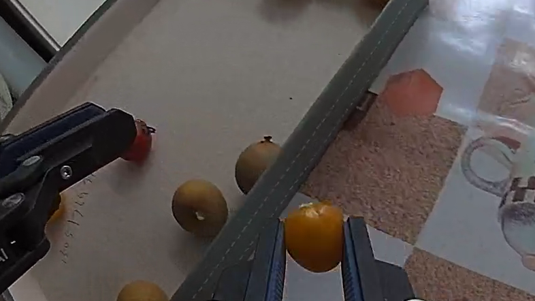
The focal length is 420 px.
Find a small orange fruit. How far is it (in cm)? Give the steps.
Position in the image: (313, 235)
Edges: (314, 202), (314, 272)
Apparent span = 272 - 202 = 70 px
Physical span: about 2.1 cm
Distance = focal length * physical span / apparent span = 420 * 2.1 / 70 = 12.6 cm
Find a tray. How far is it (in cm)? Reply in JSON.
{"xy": [368, 69], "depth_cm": 20.4}
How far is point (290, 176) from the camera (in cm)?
18.2
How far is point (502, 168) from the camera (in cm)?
17.4
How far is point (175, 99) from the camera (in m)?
0.248
